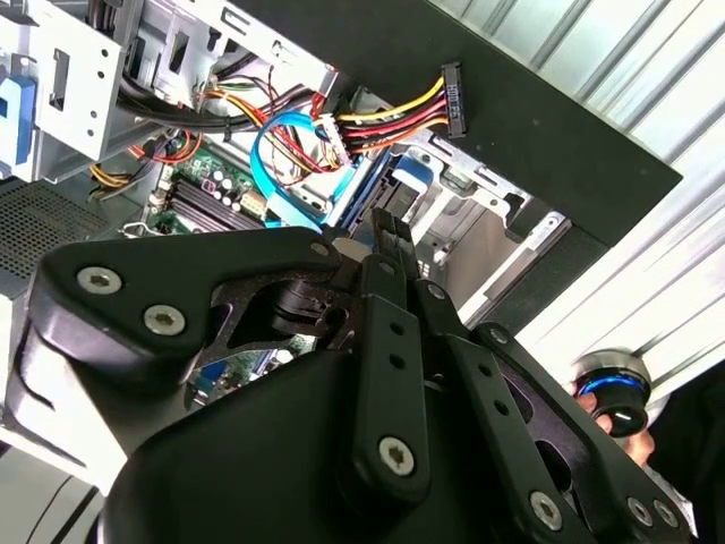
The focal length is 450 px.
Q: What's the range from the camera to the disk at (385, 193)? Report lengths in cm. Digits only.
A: 21.5
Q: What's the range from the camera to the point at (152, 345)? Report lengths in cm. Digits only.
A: 6.6
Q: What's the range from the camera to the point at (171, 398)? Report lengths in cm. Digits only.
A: 7.4
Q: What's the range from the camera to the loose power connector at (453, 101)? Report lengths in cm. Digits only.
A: 15.2
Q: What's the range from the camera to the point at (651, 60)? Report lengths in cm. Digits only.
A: 29.6
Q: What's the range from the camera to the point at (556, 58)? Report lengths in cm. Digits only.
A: 30.5
